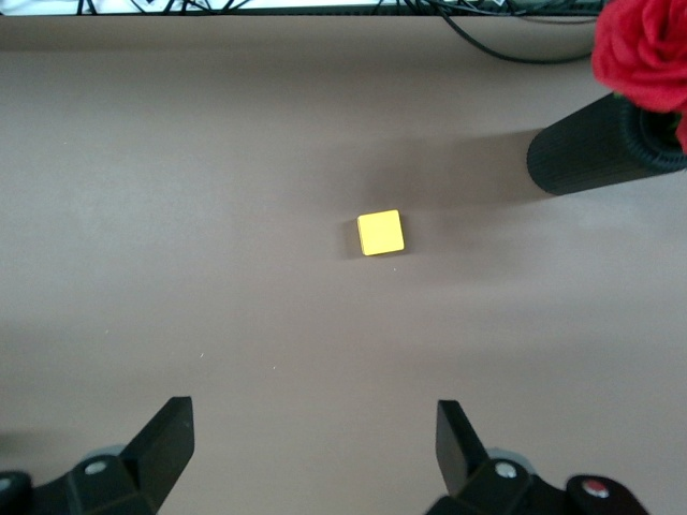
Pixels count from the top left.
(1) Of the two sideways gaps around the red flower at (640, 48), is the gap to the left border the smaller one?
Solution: No
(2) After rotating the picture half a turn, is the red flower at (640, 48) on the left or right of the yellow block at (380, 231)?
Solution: Left
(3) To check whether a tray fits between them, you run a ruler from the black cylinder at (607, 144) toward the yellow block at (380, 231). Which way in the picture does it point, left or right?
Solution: Left
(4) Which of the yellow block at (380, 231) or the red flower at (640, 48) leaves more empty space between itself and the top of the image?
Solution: The yellow block
